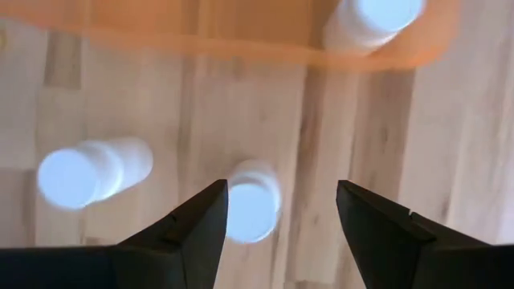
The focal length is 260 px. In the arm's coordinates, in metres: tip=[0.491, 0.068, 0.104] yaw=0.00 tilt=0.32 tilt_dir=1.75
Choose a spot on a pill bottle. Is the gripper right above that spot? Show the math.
Pill bottle: pixel (250, 200)
Going straight down, the gripper lands at: (282, 161)
Error right in the picture: about -0.019 m
Error up in the picture: about -0.015 m
Picture right, in the arm's axes = (cos(yaw), sin(yaw)) = (cos(0.00), sin(0.00)) = (1.000, 0.000)
Picture up, in the arm's axes = (-sin(yaw), cos(yaw)) = (0.000, 1.000)
Move = error right * picture right + error up * picture up = -0.019 * (1.000, 0.000) + (-0.015) * (0.000, 1.000) = (-0.019, -0.015) m
Goal = tip + move = (0.491, 0.068) + (-0.019, -0.015) = (0.472, 0.053) m
Length of the move = sqrt((-0.019)^2 + (-0.015)^2) = 0.024 m
Lined up (within 0.02 m)? 0.024 >= 0.02, so no
